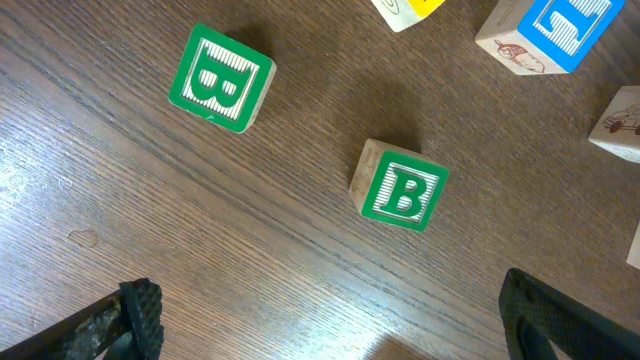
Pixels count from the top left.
<question>I wonder which is closer to the gripper fingertips, the block at (x=225, y=71) or the wooden cube at (x=407, y=16).</question>
<answer>Pretty sure it's the block.</answer>
